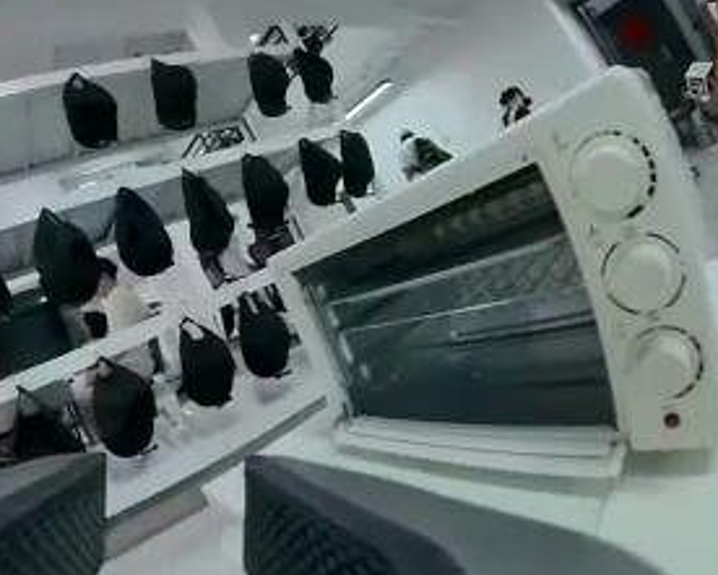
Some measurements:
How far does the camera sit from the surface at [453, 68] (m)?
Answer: 4.612 m or so.
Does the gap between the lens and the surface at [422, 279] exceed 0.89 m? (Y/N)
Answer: N
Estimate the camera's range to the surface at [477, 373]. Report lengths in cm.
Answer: I'd estimate 43.1 cm.
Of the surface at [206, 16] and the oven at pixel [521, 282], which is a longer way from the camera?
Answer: The surface at [206, 16], it's more distant.
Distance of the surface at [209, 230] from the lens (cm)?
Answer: 106.5 cm or so.
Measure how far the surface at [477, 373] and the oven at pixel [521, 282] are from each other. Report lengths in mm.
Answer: I get 114 mm.
